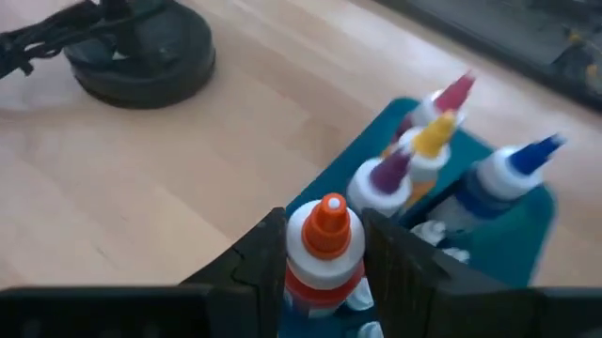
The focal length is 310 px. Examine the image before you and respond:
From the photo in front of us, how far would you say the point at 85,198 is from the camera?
0.217 metres

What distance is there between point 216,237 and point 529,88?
0.399 m

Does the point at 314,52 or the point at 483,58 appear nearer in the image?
the point at 314,52

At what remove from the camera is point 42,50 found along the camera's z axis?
0.771ft

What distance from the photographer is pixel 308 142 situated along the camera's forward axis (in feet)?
0.901

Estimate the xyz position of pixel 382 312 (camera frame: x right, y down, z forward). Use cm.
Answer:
(2.3, 4.0, 8.4)

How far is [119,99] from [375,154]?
0.705 ft

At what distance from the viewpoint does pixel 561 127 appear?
340 mm

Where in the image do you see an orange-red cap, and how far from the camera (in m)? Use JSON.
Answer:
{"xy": [324, 246], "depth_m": 0.095}

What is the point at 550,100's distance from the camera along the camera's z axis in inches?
14.25

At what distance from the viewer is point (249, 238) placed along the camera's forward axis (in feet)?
0.255

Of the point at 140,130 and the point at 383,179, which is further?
the point at 140,130

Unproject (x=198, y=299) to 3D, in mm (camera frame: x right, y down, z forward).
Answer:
(-12, 15, 36)

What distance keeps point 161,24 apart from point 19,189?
17.3 centimetres

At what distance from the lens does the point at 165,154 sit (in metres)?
0.246

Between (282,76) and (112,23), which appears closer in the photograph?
(112,23)

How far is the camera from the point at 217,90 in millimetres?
290

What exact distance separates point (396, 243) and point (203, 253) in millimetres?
167
